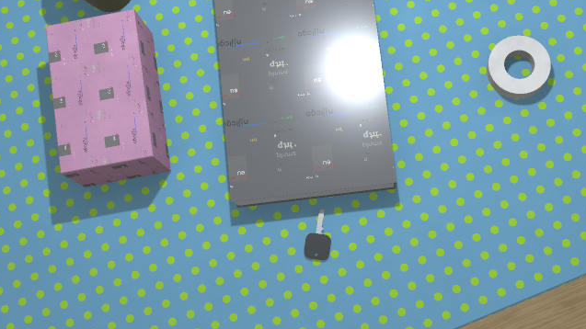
true distance the book seen at 302,85 to the key seen at 317,242	0.166 metres
3D distance between pixel 282,44 and pixel 219,322	0.299 metres
pixel 65,92 to pixel 115,169 straight line	0.094 metres
lens-to-key seen at 317,242 distance	0.899 metres
